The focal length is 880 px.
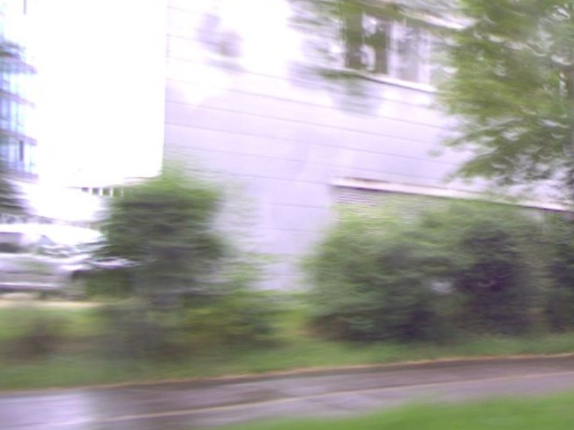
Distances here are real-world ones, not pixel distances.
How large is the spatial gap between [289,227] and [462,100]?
13.3m

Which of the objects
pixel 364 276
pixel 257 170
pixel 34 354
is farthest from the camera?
pixel 257 170

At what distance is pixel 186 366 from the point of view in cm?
1227

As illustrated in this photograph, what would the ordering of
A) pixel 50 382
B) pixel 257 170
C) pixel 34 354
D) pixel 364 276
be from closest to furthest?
1. pixel 50 382
2. pixel 34 354
3. pixel 364 276
4. pixel 257 170

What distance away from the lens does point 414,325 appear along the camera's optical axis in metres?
15.0

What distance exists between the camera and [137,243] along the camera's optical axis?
12.6 meters

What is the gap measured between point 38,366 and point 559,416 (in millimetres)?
6967

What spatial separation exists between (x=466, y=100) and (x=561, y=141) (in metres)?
9.21

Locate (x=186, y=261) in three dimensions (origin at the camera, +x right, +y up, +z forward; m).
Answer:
(-1.32, -0.63, 12.58)

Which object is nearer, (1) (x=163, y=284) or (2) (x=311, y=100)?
(1) (x=163, y=284)

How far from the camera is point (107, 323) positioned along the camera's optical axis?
13.2 meters

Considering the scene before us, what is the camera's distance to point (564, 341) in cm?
1589

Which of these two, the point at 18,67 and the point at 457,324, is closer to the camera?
the point at 18,67

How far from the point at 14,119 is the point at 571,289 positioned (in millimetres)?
10632

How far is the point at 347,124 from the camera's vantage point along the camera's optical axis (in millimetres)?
24277

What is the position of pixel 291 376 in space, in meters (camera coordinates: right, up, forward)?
(0.08, -2.17, 12.36)

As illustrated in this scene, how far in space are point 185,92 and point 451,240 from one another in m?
9.09

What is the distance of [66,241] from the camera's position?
12.8 metres

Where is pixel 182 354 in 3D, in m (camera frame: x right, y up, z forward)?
(-1.43, -1.92, 12.92)

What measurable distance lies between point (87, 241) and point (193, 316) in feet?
5.66

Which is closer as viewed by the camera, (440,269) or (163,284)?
(163,284)

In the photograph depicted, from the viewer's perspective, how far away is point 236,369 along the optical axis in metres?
12.5

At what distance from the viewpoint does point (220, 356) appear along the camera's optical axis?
516 inches
